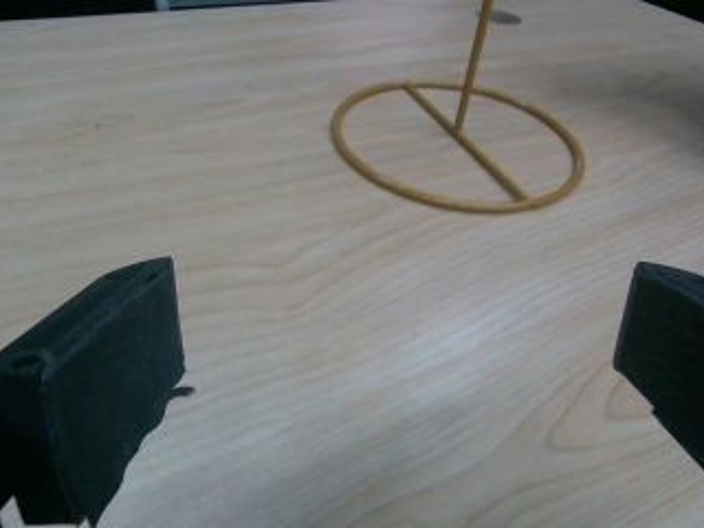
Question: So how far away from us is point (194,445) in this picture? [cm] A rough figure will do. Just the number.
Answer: 15

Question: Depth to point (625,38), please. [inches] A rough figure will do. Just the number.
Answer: 20

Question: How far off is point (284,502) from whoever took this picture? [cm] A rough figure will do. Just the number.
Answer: 14

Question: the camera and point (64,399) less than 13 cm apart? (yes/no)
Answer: Yes.

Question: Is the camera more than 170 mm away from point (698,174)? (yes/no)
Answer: Yes.

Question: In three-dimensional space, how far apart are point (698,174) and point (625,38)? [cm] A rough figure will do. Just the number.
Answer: 27

